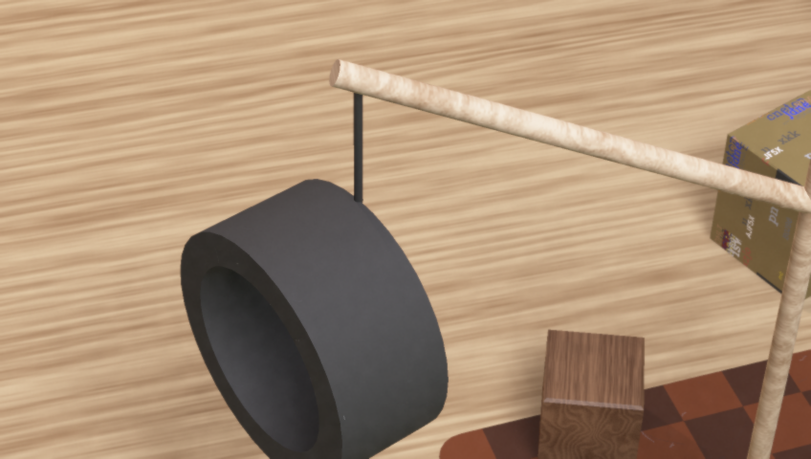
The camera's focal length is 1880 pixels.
Prompt: Which of these two is further from the camera: the surface at x=573, y=410, the surface at x=248, y=427?
Response: The surface at x=573, y=410.

Prompt: what is distance of the block near x=591, y=396 to the camera
Response: Around 90.6 cm.

Prompt: What's the distance from my viewpoint to the surface at x=789, y=148?
Response: Around 100.0 cm.

Prompt: Okay, how far behind the surface at x=377, y=279 does the surface at x=789, y=177 sit?
Response: Around 32.3 cm.

Prompt: the depth at the surface at x=534, y=316?
Response: Around 101.5 cm.

Prompt: Give an estimate of the distance between the block near x=591, y=396 and the surface at x=248, y=427.
Response: Around 23.4 cm.

Prompt: What is the depth value of the surface at x=736, y=223?
Response: Around 103.5 cm.

Prompt: How long would a straight line from the surface at x=789, y=177 to the surface at x=377, y=279 be?
Response: Around 38.8 cm.

